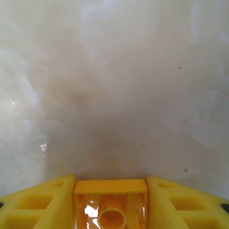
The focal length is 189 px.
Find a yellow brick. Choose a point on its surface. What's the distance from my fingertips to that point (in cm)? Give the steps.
Where the fingertips would meet: at (110, 184), depth ≈ 9.4 cm
Yellow brick: at (111, 212), depth ≈ 8.5 cm
Forward = object depth − fingertip depth = 8.5 − 9.4 = -0.9 cm
Right of the fingertips ≈ 0.0 cm
Down from the fingertips ≈ 1.0 cm
Distance = √(forward² + right² + down²) = √((-0.9)² + 0.0² + 1.0²) = 1.3 cm
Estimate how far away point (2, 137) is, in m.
0.09
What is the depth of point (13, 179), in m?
0.09
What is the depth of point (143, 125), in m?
0.09
